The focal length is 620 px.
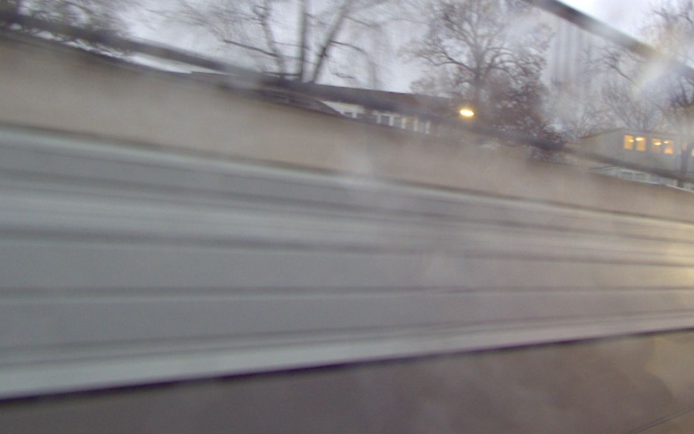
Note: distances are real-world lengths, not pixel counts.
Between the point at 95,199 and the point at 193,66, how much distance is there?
9833 mm

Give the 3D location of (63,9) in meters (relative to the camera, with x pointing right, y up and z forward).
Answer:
(-0.92, 0.65, 2.09)

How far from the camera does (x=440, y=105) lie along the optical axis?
4909 cm

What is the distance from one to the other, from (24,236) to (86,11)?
2.38 ft

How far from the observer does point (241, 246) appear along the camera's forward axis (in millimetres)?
2370

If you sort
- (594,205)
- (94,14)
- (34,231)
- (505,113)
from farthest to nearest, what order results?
(505,113) > (594,205) > (94,14) > (34,231)

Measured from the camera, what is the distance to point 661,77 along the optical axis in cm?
3889

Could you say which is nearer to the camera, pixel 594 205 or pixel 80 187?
pixel 80 187

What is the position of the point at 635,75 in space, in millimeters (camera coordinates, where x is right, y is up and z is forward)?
(18223, 8563, 38269)

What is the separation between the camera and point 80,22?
6.84ft

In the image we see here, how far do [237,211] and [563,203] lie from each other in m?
20.6

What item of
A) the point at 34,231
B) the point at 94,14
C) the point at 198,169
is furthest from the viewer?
the point at 198,169

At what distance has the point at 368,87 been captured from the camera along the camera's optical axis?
29.0m

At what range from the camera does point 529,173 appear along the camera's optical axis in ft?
58.0

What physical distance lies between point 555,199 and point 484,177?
12.5 m

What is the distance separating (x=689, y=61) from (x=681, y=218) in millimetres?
18303

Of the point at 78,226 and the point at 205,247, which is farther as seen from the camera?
the point at 205,247

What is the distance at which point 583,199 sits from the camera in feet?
70.3

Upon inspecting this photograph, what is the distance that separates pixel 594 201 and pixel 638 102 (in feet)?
72.1

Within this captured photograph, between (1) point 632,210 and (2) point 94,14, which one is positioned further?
(1) point 632,210

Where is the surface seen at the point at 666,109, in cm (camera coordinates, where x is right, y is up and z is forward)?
(2005, 649, 3788)

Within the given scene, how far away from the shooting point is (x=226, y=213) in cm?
235

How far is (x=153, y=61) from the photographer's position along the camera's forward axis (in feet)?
35.9
